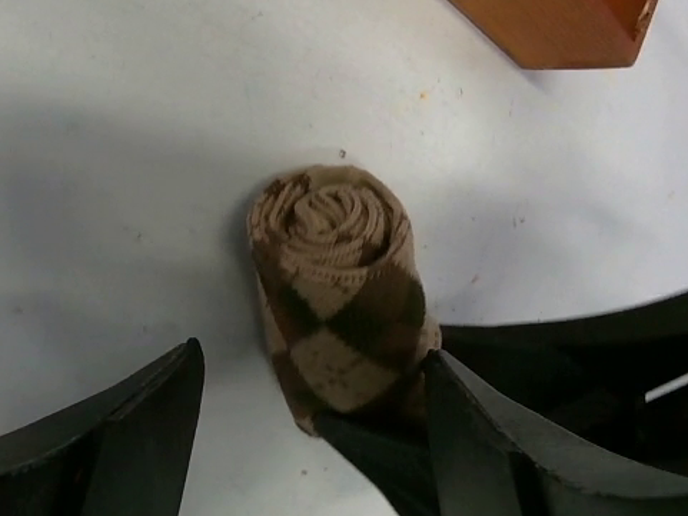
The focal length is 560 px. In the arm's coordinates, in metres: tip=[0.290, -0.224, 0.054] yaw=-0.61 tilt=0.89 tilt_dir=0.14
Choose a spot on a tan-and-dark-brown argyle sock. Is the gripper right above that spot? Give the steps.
Tan-and-dark-brown argyle sock: pixel (352, 332)
Spot straight below the gripper: (295, 349)
Error right in the image ≈ 0.008 m
Error up in the image ≈ 0.008 m
Image right, in the arm's axes = (cos(yaw), sin(yaw)) = (cos(-0.61), sin(-0.61)) = (0.820, -0.573)
Image up, in the arm's axes = (-sin(yaw), cos(yaw)) = (0.573, 0.820)
Move = error right * image right + error up * image up = 0.008 * (0.820, -0.573) + 0.008 * (0.573, 0.820) = (0.011, 0.002) m
Target = tip + move = (0.290, -0.224) + (0.011, 0.002) = (0.301, -0.222) m
Length of the move = sqrt(0.011^2 + 0.002^2) = 0.011 m
Lined up (within 0.02 m)? 0.011 < 0.02, so yes
